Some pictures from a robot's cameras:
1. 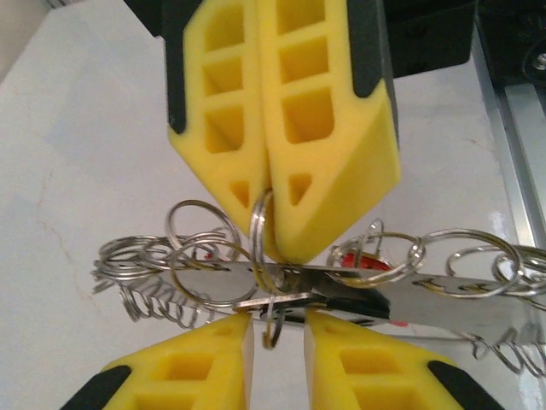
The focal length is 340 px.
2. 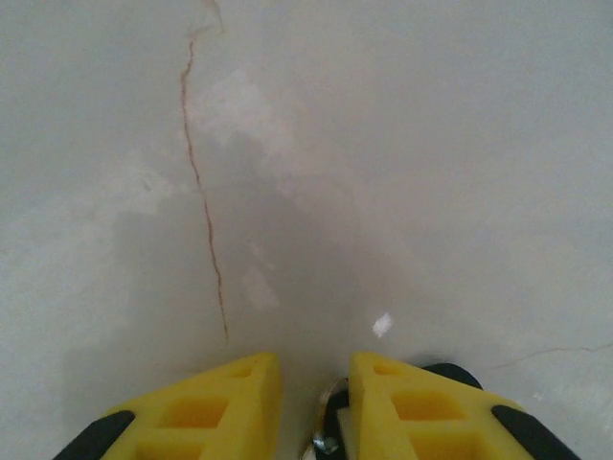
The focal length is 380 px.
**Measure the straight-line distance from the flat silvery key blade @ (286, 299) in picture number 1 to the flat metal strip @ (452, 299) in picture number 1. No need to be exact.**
48 mm.

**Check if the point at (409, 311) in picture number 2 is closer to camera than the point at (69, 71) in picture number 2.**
No.

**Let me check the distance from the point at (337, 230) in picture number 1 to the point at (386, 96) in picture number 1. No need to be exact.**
31 mm.

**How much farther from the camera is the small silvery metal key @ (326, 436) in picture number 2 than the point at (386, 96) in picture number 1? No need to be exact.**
28 mm.

